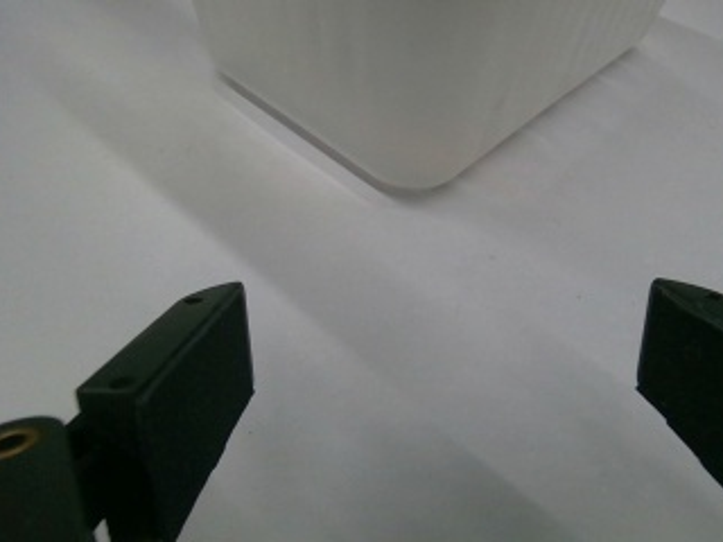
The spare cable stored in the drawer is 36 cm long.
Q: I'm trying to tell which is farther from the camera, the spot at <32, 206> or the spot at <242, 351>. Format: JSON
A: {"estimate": "spot at <32, 206>"}
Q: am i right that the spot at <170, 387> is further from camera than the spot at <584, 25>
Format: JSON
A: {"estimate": false}
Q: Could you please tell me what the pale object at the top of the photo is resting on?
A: A plain white surface
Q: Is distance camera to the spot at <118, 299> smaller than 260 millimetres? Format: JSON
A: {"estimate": true}
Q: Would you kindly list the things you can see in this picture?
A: I can see two black gripper fingers, a whitish object with a rounded corner, and a white surface.
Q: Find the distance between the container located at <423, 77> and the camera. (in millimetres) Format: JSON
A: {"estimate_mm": 140}
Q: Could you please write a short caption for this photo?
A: An open black gripper faces a pale, round-cornered object on a white surface.
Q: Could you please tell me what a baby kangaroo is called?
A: A joey
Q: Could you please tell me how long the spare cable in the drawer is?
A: The spare cable is 36 cm long.
